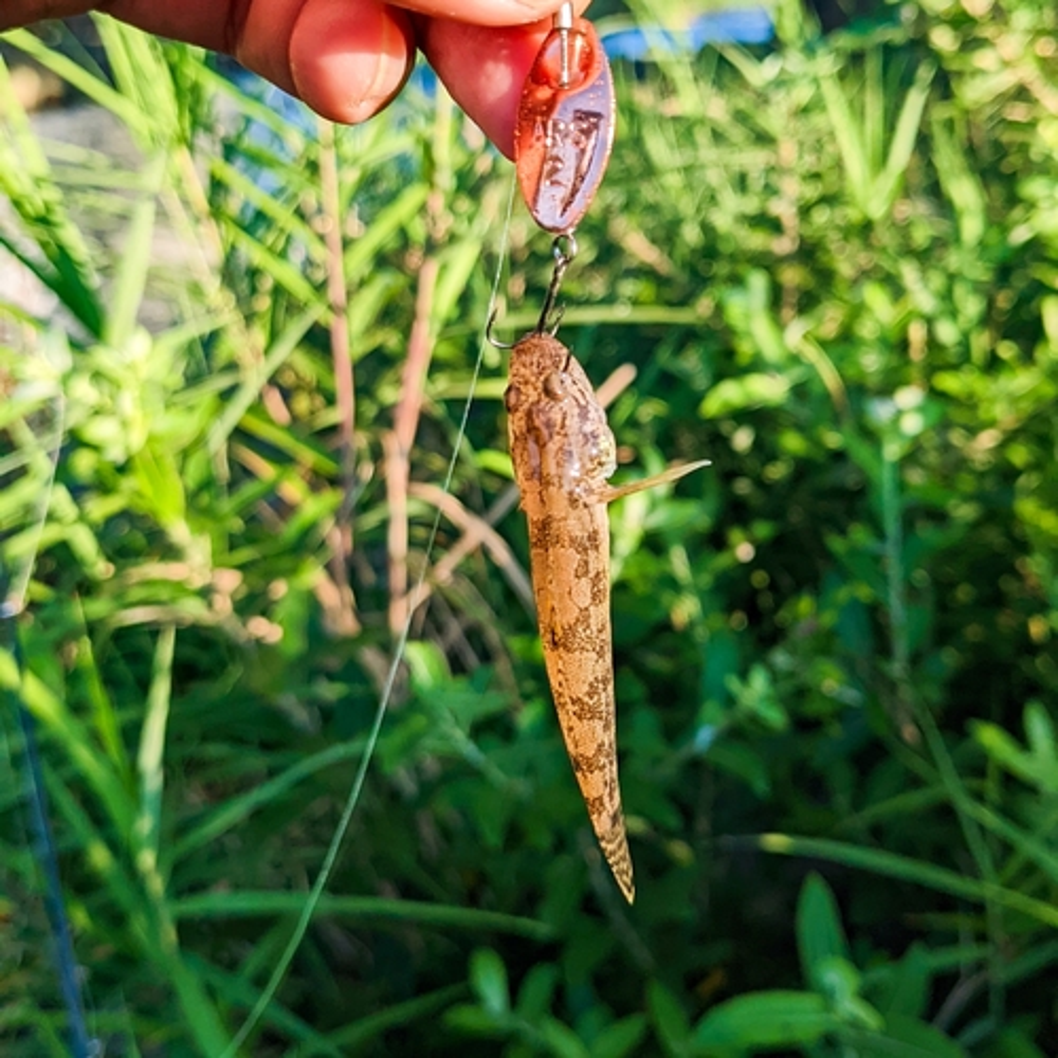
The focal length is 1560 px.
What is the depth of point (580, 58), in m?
0.208
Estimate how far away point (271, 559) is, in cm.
30.8
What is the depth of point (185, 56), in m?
0.284
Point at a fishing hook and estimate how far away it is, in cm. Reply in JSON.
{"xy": [549, 309], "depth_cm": 21.5}
